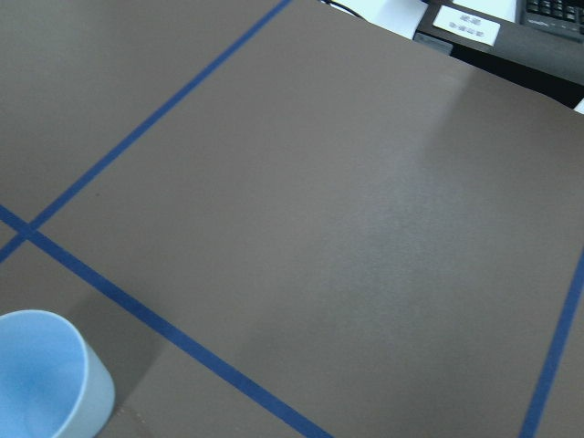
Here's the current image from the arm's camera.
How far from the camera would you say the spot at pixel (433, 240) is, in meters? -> 0.354 m.
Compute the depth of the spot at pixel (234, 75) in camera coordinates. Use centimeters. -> 43.8 cm.
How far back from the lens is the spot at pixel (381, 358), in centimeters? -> 30.7 cm.
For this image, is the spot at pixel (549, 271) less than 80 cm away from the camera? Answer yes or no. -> Yes.
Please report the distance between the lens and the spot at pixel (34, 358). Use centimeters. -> 25.8 cm.
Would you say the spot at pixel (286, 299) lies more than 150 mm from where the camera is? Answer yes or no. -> Yes.
